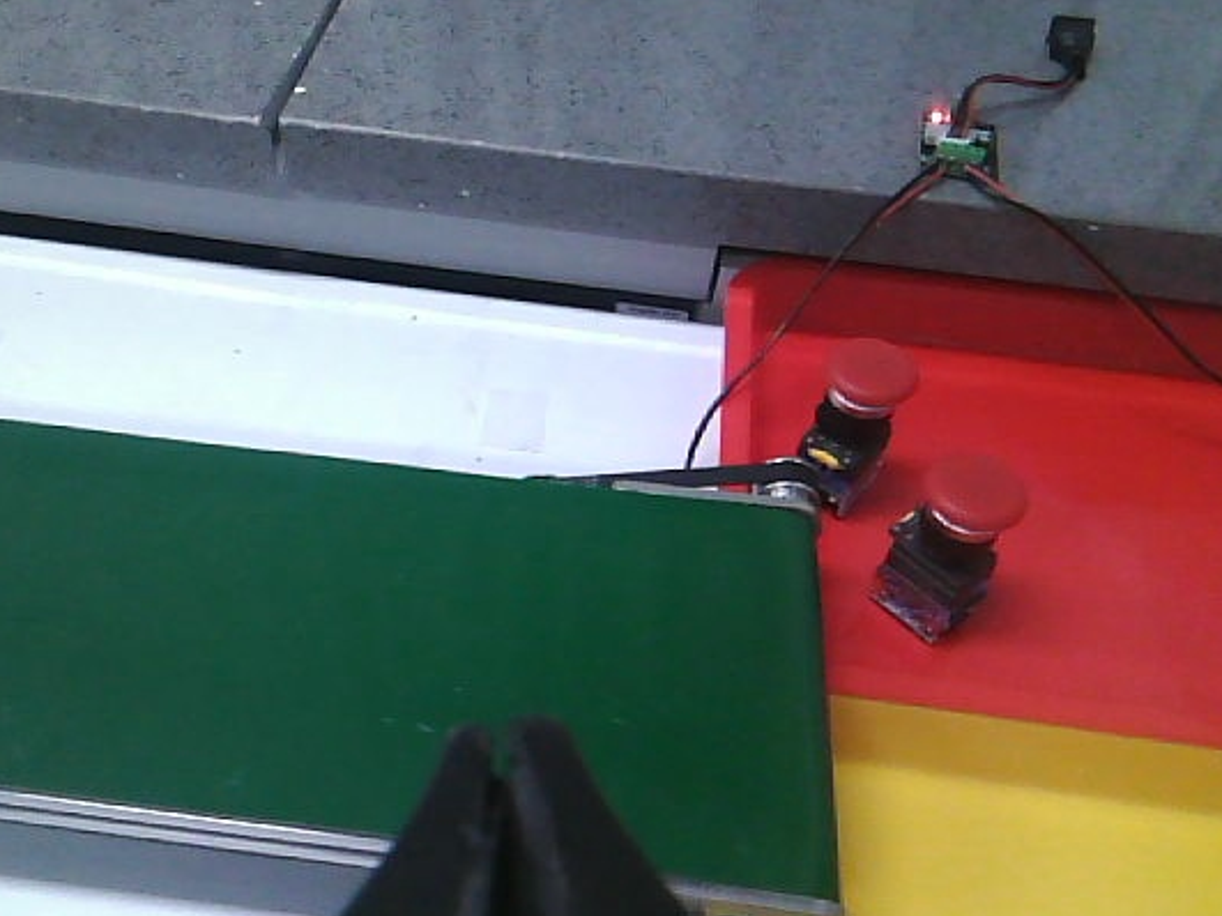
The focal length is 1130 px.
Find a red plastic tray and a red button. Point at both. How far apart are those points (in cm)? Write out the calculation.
Red plastic tray: at (1110, 627), depth: about 47.7 cm
Red button: at (976, 495), depth: about 42.2 cm
Offset across the image: about 9.5 cm
Depth offset = 47.7 - 42.2 = 5.5 cm
Total distance = sqrt(offset across the image^2 + depth offset^2) = sqrt(9.5^2 + 5.5^2) = 11.0 cm
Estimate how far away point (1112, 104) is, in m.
0.572
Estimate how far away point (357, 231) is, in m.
0.594
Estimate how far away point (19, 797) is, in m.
0.346
